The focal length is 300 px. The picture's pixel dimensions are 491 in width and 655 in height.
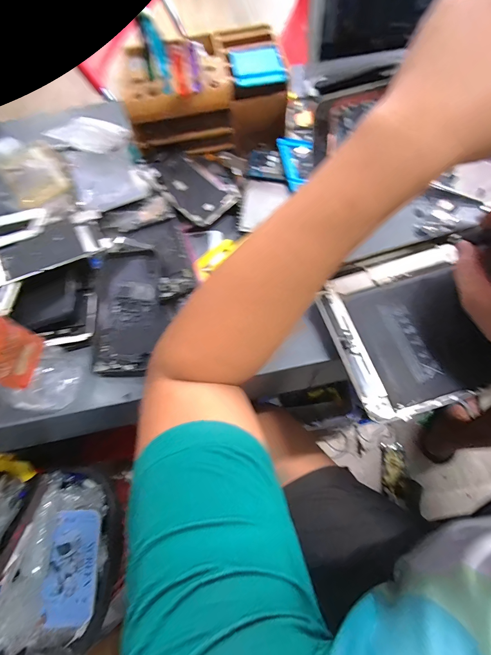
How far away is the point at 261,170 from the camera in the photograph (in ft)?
1.344

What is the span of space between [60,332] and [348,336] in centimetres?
31.6

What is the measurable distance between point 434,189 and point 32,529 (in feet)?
2.724

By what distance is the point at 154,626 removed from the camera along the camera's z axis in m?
0.133

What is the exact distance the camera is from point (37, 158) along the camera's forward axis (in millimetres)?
461

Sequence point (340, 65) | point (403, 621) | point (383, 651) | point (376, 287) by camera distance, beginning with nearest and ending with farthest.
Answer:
point (383, 651) < point (403, 621) < point (376, 287) < point (340, 65)

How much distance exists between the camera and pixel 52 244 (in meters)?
0.351

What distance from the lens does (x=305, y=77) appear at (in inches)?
20.14

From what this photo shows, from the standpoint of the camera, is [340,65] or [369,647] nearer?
[369,647]

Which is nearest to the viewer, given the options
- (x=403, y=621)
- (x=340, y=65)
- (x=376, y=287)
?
(x=403, y=621)

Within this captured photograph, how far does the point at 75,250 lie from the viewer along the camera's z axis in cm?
34.6

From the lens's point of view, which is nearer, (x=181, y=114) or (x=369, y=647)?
(x=369, y=647)

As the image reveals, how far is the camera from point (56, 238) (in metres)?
0.355

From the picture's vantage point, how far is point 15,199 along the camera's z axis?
42.0 centimetres

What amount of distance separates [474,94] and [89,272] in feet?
1.225

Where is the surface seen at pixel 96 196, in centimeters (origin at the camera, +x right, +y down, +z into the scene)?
(-19.5, -17.1, 39.9)

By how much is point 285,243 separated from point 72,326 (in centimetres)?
26.8

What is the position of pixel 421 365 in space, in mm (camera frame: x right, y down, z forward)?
(174, 38, 300)

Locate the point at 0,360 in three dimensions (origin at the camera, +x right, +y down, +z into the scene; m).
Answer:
(-0.186, 0.025, 0.231)

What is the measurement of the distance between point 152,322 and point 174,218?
0.149 meters

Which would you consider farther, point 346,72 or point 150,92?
point 346,72

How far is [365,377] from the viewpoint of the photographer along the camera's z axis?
11.78 inches

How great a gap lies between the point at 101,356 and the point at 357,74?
0.554 metres
